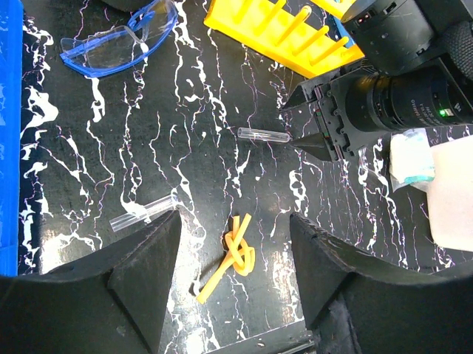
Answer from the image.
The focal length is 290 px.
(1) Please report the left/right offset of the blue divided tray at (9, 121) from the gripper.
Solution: Left by 0.22 m.
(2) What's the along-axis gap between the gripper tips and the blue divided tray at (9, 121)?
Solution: Approx. 0.14 m.
